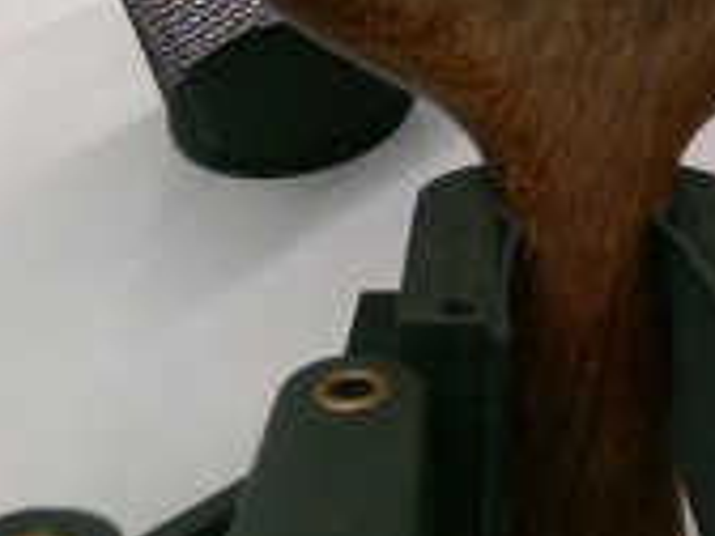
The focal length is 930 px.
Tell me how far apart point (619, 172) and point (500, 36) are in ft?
0.053

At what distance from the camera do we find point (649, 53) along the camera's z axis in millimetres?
79

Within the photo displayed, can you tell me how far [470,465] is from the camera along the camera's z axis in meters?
0.073

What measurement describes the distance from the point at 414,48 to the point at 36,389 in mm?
188

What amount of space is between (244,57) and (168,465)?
11.0 centimetres

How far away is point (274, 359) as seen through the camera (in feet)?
0.773

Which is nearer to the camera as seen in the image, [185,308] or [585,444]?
[585,444]

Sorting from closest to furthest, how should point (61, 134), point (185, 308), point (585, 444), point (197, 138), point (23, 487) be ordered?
point (585, 444)
point (23, 487)
point (185, 308)
point (197, 138)
point (61, 134)

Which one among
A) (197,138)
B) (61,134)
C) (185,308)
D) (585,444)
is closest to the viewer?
(585,444)

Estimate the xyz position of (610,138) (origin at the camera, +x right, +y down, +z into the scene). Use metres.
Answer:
(0.023, -0.012, 0.080)

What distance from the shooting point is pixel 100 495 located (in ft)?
0.711

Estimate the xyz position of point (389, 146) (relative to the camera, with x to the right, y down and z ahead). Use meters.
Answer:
(0.011, -0.038, 0.288)

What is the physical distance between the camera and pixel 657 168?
8.1 cm

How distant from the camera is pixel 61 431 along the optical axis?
232 millimetres

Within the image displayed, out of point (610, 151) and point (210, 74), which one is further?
point (210, 74)

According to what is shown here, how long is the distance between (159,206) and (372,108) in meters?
0.070

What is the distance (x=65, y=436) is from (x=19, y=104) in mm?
154

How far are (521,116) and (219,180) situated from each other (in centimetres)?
21.7

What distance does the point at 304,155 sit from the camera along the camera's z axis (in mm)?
281

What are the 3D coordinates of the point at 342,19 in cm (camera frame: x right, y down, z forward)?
(-0.1, -2.2, 8.2)

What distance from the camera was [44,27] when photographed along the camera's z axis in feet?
1.242

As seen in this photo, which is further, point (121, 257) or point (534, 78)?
point (121, 257)

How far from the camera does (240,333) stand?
0.244 metres
